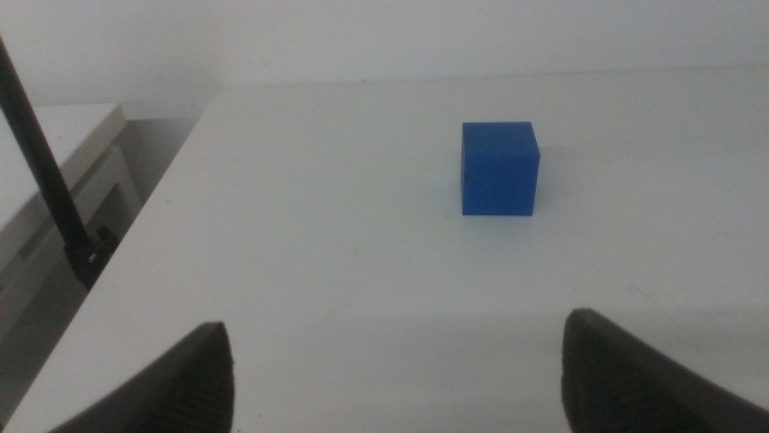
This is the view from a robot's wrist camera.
the blue cube at <500, 149> - width: 4.8 centimeters
measured distance the dark rod at <17, 107> to the blue cube at <500, 149>: 33.2 centimeters
